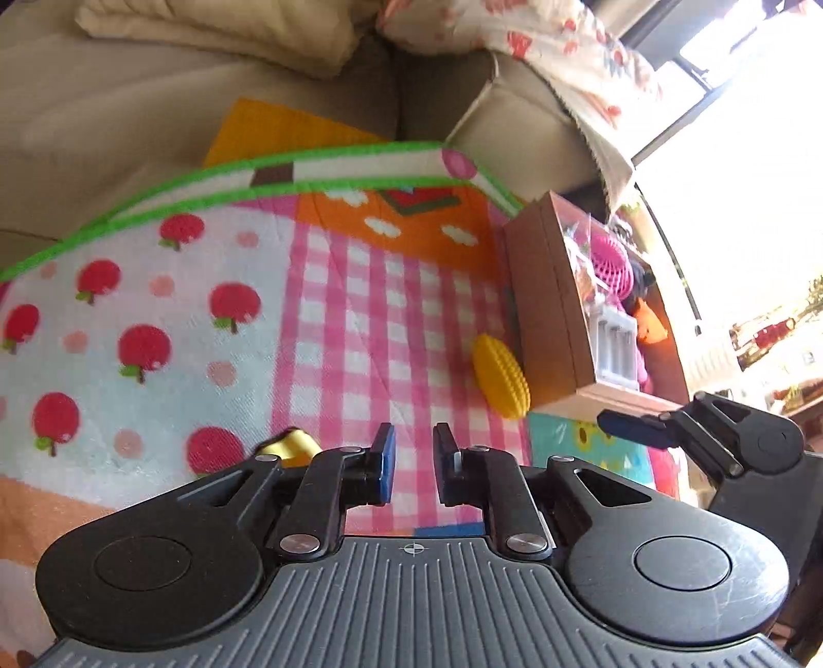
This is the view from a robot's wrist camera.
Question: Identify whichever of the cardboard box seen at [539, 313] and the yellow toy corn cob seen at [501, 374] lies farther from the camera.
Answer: the cardboard box

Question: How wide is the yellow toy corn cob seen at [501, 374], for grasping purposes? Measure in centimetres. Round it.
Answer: 3 centimetres

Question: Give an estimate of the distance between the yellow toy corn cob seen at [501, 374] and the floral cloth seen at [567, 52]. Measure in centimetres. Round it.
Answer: 40 centimetres

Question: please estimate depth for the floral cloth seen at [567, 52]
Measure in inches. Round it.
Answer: 13 inches

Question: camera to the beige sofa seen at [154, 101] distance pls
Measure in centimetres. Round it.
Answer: 32 centimetres

